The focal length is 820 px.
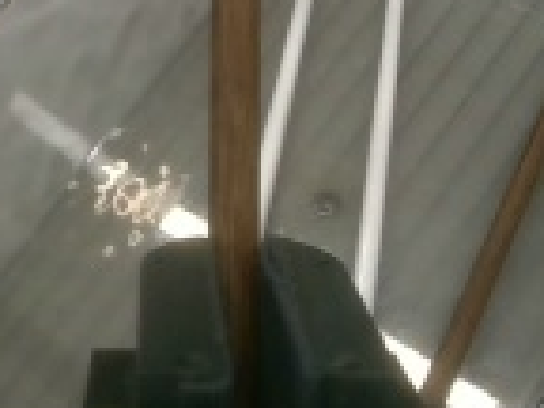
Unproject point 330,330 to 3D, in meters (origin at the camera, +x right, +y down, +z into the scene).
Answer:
(0.005, 0.012, 0.078)

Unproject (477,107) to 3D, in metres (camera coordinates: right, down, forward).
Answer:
(0.059, -0.028, 0.253)

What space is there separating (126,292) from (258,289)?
0.160 m

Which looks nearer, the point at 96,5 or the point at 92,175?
the point at 96,5

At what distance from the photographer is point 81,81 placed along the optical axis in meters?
0.244

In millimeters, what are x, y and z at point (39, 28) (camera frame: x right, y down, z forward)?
(-63, -47, 217)

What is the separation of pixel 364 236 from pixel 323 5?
0.082 m

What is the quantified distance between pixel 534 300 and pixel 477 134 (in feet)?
0.170

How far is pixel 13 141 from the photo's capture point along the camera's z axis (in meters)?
0.229

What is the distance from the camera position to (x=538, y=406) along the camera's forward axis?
0.216m

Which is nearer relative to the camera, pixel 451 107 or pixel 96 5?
pixel 96 5

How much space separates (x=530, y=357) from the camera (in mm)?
221

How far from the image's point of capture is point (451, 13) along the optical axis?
268mm

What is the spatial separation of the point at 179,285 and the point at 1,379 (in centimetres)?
17.3

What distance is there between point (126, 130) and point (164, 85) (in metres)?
0.020

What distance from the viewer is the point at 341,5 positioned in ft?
0.899

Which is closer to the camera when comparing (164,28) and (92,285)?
(92,285)

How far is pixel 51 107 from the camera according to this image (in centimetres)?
23.7

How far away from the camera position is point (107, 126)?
10.41 inches

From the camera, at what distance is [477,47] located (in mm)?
261

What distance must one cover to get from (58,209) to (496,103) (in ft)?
0.448
